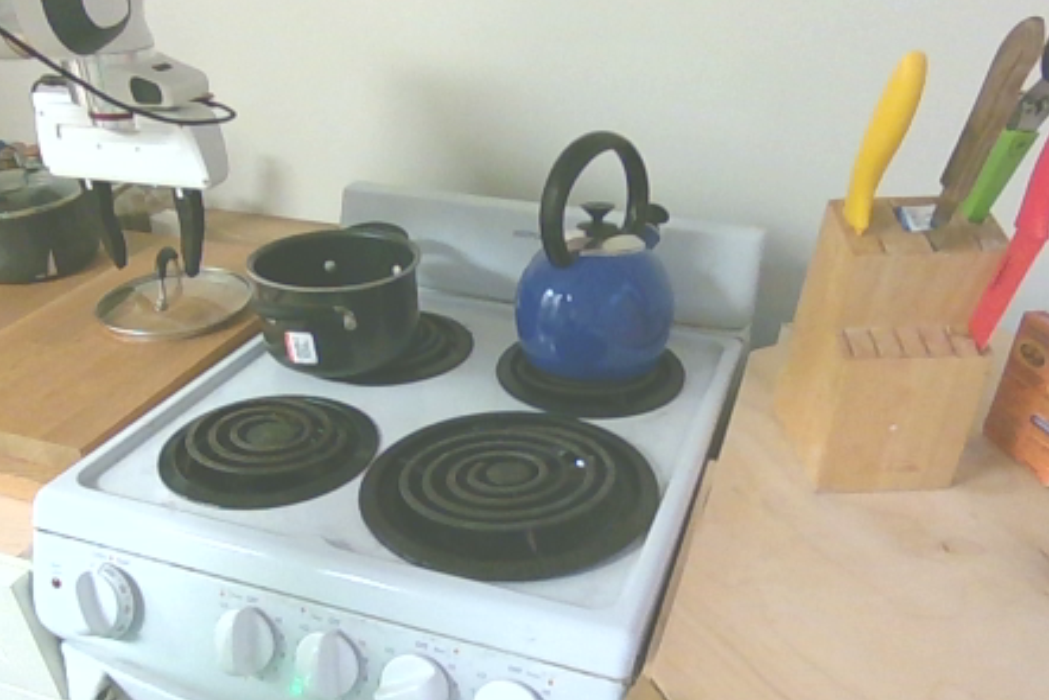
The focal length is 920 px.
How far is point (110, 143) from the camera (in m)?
0.89
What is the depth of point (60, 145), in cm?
91.4
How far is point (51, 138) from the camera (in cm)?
91.3
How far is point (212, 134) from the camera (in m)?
0.87
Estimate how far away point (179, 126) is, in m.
0.85
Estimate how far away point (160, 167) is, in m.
0.89
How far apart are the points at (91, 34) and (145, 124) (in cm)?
12.2
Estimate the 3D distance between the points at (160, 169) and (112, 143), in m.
0.05
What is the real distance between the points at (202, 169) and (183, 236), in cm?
8.6
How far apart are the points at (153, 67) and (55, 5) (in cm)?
13.2
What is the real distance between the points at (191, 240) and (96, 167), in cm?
11.2
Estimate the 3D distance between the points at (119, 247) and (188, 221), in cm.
10.4
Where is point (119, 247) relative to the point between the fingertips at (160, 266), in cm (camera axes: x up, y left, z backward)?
1.9, 4.1, 0.6
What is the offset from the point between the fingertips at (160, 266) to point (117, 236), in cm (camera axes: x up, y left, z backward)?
3.0, 4.1, 1.2
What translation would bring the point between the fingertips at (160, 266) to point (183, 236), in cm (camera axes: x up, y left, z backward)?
2.1, -4.1, 4.4
